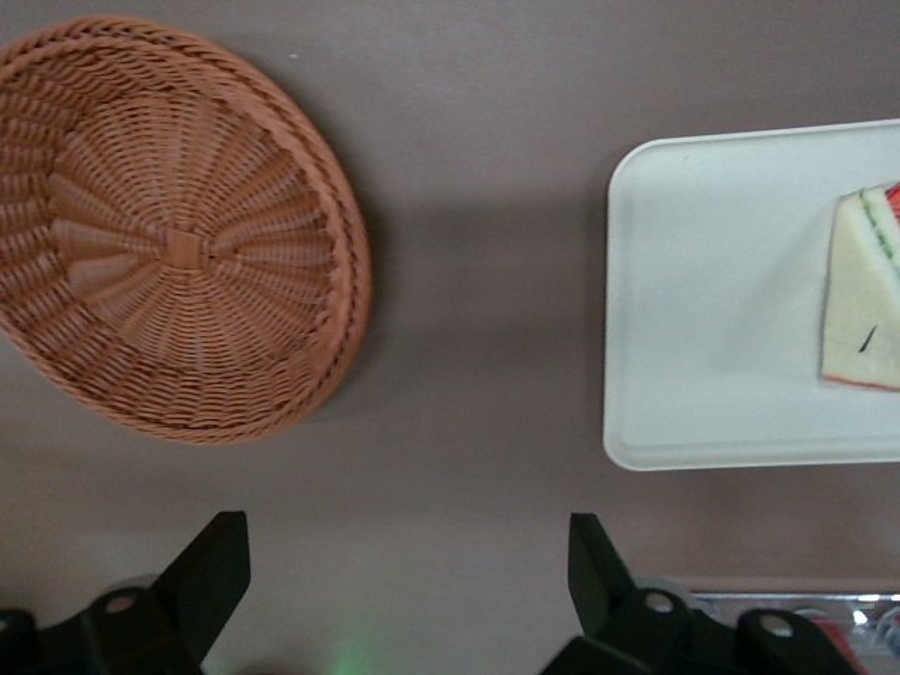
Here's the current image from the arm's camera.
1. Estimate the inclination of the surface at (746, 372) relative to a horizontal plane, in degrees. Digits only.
0
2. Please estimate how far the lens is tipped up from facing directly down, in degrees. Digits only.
23
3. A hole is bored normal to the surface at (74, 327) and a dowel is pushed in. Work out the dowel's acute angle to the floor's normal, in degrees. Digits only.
53
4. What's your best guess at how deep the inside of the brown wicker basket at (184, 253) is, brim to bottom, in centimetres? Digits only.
4.3
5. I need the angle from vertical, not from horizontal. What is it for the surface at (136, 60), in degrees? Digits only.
26
